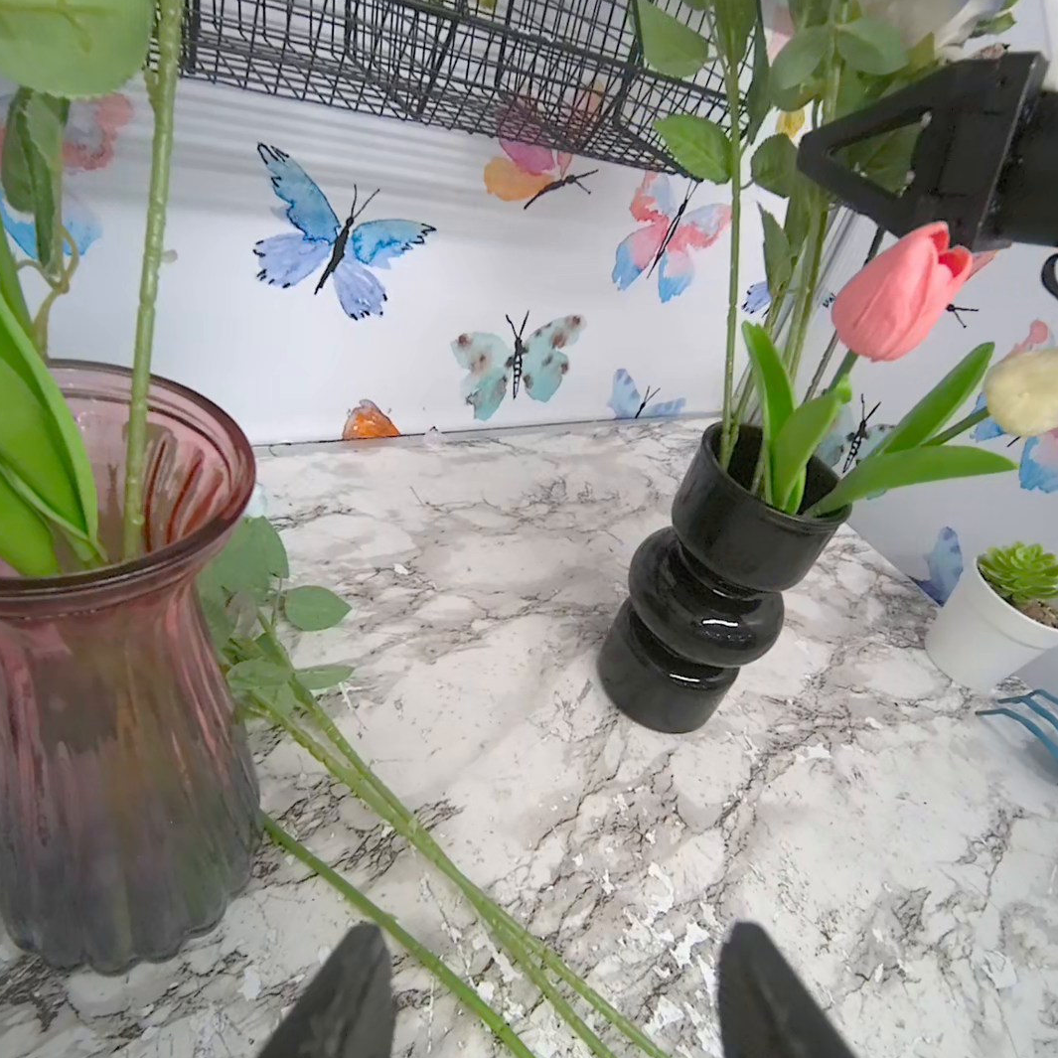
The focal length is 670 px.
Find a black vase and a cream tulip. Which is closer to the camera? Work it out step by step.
Black vase: pixel (703, 615), depth ≈ 40.2 cm
Cream tulip: pixel (1041, 387), depth ≈ 26.5 cm
Depths: 26.5 < 40.2
Closer: cream tulip
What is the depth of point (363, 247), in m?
0.523
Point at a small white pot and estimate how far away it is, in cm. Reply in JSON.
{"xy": [982, 640], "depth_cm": 57.3}
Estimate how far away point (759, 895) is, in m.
0.396
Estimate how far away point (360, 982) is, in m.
0.080
